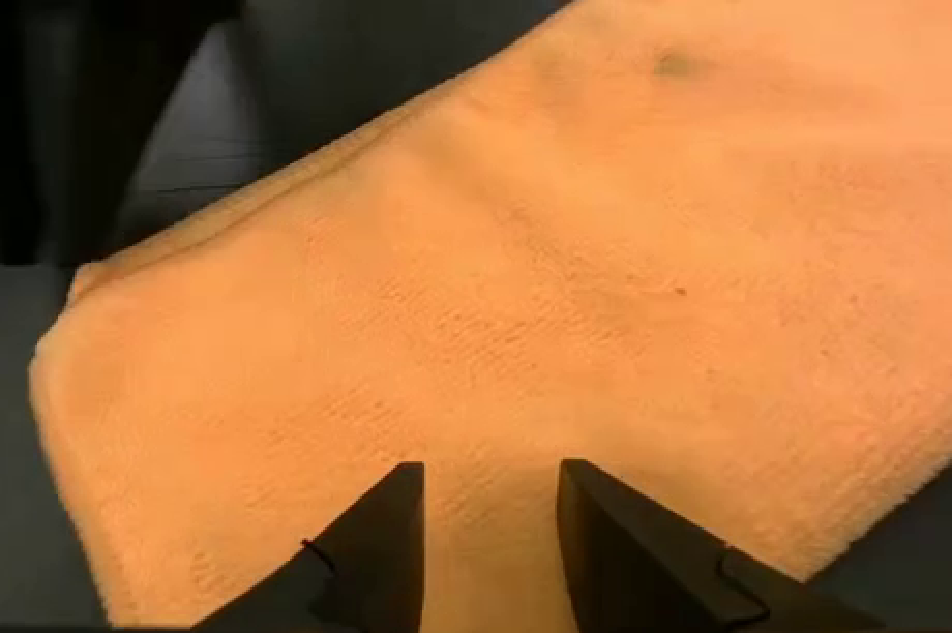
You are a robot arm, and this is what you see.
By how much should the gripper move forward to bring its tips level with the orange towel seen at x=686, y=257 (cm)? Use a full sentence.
Only counting the approach direction, the orange towel seen at x=686, y=257 is forward of the fingertip plane by 4.1cm.
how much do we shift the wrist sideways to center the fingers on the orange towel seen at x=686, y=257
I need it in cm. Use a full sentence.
Compared with the fingertips, the orange towel seen at x=686, y=257 sits off to the side by 4.2cm to the right.
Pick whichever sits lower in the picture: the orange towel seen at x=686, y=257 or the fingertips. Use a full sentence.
The fingertips are lower in the picture.
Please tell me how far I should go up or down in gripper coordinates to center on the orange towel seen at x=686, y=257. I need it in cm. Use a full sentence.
For the arm to point straight at the orange towel seen at x=686, y=257, its up/down shift in the end effector's frame is 3.0cm up.
